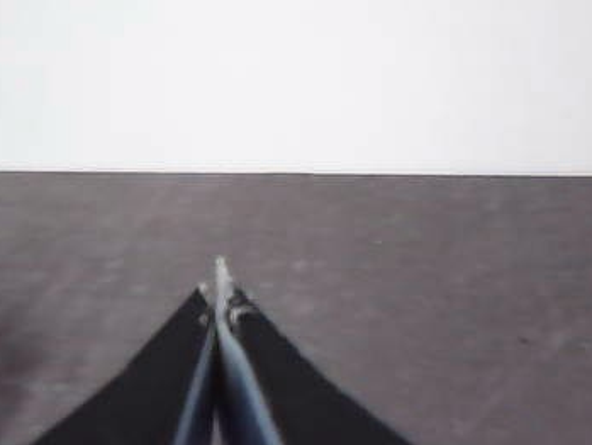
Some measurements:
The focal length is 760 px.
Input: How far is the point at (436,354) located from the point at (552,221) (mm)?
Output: Somewhere around 225 mm.
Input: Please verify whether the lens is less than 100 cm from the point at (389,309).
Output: yes
